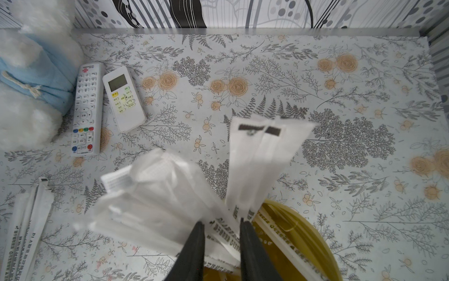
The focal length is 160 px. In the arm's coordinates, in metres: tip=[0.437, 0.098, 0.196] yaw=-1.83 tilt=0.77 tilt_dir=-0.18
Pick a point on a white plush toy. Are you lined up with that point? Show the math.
White plush toy: pixel (41, 55)
Where the gripper would land if lowered straight down: (230, 206)
Offset right in the picture: about -0.281 m
Offset up in the picture: about 0.202 m
Picture right, in the arm's axes = (cos(yaw), sin(yaw)) = (cos(-1.83), sin(-1.83)) = (-0.256, -0.967)
Picture up, in the arm's axes = (-sin(yaw), cos(yaw)) = (0.967, -0.256)
Move = offset right * picture right + offset up * picture up = -0.281 * (-0.256, -0.967) + 0.202 * (0.967, -0.256) = (0.267, 0.220) m
Goal = tip + move = (0.437, 0.098) + (0.267, 0.220) = (0.704, 0.318) m
Length of the move = sqrt(0.267^2 + 0.220^2) = 0.346 m
Lined up (within 0.02 m)? 0.346 >= 0.02, so no
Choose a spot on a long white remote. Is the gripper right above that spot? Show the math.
Long white remote: pixel (86, 136)
Where the gripper would land if lowered straight down: (230, 206)
Offset right in the picture: about -0.269 m
Offset up in the picture: about 0.113 m
Picture right, in the arm's axes = (cos(yaw), sin(yaw)) = (cos(-1.83), sin(-1.83)) = (-0.256, -0.967)
Picture up, in the arm's axes = (-sin(yaw), cos(yaw)) = (0.967, -0.256)
Move = offset right * picture right + offset up * picture up = -0.269 * (-0.256, -0.967) + 0.113 * (0.967, -0.256) = (0.178, 0.231) m
Goal = tip + move = (0.437, 0.098) + (0.178, 0.231) = (0.615, 0.329) m
Length of the move = sqrt(0.178^2 + 0.231^2) = 0.292 m
Lined up (within 0.02 m)? 0.292 >= 0.02, so no
